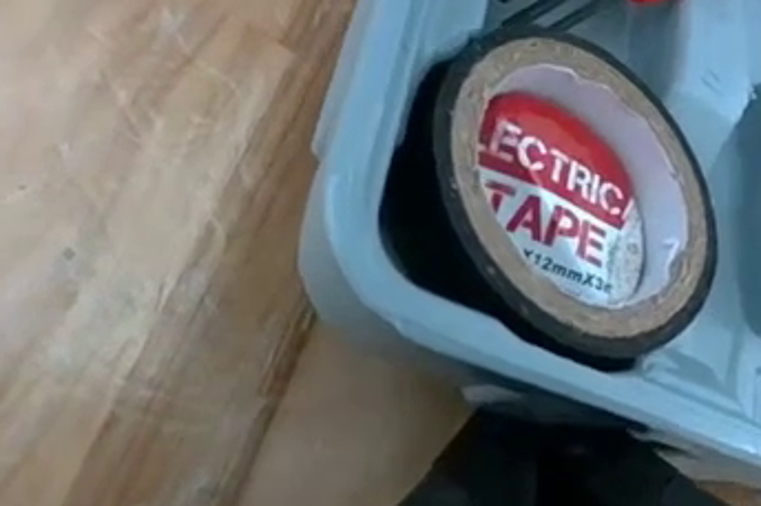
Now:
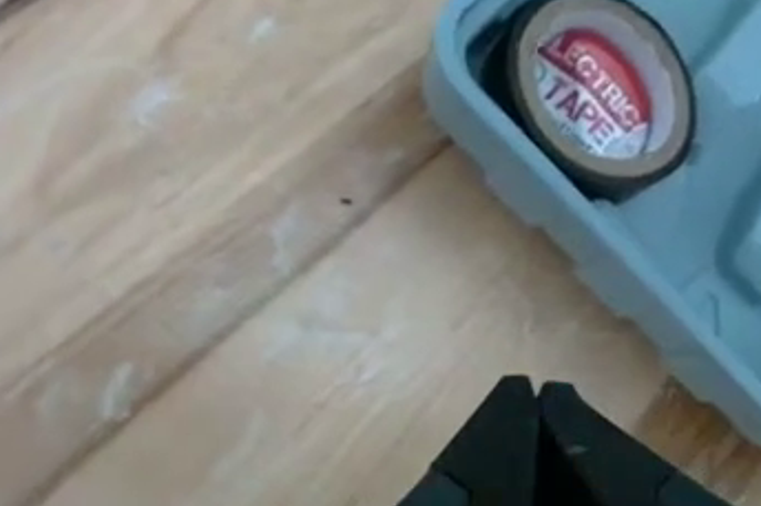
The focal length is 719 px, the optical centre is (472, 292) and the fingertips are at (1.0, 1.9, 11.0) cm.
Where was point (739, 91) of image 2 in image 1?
[727, 97]
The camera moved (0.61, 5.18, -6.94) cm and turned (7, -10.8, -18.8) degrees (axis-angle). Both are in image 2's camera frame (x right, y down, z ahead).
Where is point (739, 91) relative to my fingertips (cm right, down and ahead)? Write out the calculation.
Match in image 1: (727, 97)
Lens distortion: small
Without the rotation = (727, 97) rotated by (-7, 10.8, 18.8) degrees = (924, 295)
Shift in y = 295 - 91 = 204 px
Pixels from centre = 295 - 292 = 3 px
Depth = (focal length * move down - pixels from centre * move ahead) / shift = (719 * 5.18 - 3 * (-6.94)) / 204 = (3724.42 - (-20.82)) / 204 = 3745.24 / 204 = 18.4 cm
Right of the camera = (x - centre x) * depth / focal length = (739 - 472) * 18.4 / 719 = 6.8 cm
Down from the camera = (y - centre y) * depth / focal length = (91 - 292) * 18.4 / 719 = -5.1 cm
Offset = (right, down, depth) - fingertips = (6.8, -5.1, 18.4) - (1.0, 1.9, 11.0) = (5.8, -7.0, 7.4) cm
Would closing now pinch that exact spot? no
